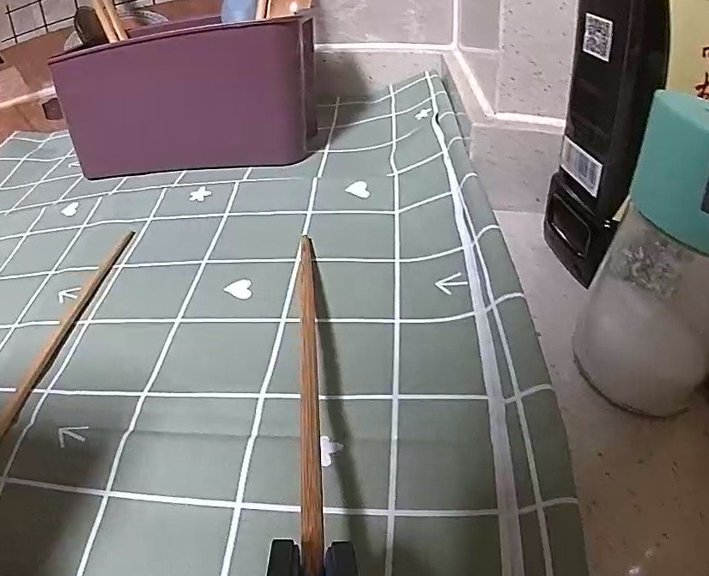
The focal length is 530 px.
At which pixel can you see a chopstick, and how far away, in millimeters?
(309, 403), 174 millimeters

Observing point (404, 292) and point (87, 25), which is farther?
point (87, 25)

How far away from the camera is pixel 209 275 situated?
0.263m

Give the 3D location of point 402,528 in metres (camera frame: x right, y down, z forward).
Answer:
(0.015, 0.072, 0.148)

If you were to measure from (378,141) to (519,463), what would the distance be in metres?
0.277

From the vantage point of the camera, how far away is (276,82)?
32.4 centimetres

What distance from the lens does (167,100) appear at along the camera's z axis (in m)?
0.334

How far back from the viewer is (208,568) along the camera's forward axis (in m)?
0.139

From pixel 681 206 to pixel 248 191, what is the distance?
0.833 feet

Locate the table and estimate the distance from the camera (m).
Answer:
(642, 524), 0.150 m

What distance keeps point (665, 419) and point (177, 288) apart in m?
0.234

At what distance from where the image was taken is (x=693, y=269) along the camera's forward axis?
0.152 meters

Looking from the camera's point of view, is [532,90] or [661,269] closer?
[661,269]

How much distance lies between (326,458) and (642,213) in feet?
0.452

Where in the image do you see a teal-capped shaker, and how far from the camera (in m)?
(672, 266), 0.156 m

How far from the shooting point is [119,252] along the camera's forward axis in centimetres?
28.7

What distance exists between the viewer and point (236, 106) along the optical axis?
33.6 cm

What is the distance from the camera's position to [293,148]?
35.7 cm

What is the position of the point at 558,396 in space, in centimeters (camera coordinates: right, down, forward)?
(8.2, 4.0, 19.7)

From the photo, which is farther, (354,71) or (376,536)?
(354,71)

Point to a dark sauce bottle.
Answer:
(651, 86)
